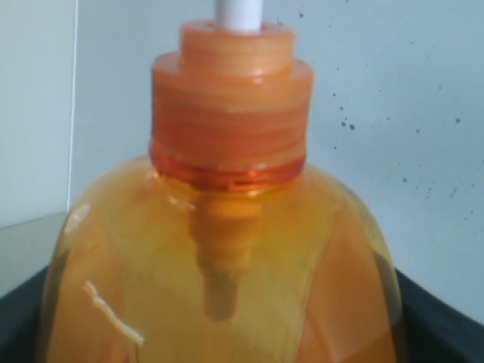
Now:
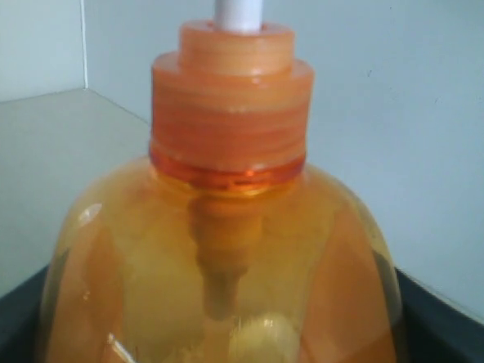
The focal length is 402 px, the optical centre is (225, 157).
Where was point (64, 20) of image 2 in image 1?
[56, 157]
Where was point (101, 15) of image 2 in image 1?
[89, 154]
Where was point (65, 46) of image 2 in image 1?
[55, 178]
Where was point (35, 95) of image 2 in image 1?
[23, 222]
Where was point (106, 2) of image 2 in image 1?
[95, 146]
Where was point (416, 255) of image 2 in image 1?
out of view
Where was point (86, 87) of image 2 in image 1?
[70, 210]
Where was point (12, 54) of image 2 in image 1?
[7, 189]
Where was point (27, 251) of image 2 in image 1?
out of view
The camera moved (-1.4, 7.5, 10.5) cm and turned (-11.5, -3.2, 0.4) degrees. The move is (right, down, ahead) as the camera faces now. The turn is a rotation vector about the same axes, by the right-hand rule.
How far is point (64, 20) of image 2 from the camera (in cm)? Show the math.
In image 1: (56, 157)
Lens distortion: small
With the camera's turn undone = (56, 157) rotated by (11.5, 3.2, -0.4) degrees = (79, 77)
Parallax in y = 77 - 20 = 57 px
Pixels from centre = 77 - 157 = -80 px
Depth = (focal length · move down - pixels from centre · move ahead) / parallax = (402 · 7.5 - (-80) · 10.5) / 57 = (3015 - (-840)) / 57 = 3855 / 57 = 67.6 cm
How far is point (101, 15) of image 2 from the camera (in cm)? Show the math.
In image 1: (89, 154)
Lens distortion: small
With the camera's turn undone = (89, 154) rotated by (11.5, 3.2, -0.4) degrees = (111, 74)
Parallax in y = 74 - 15 = 59 px
Pixels from centre = 74 - 157 = -83 px
Depth = (focal length · move down - pixels from centre · move ahead) / parallax = (402 · 7.5 - (-83) · 10.5) / 59 = (3015 - (-871.5)) / 59 = 3886.5 / 59 = 65.9 cm
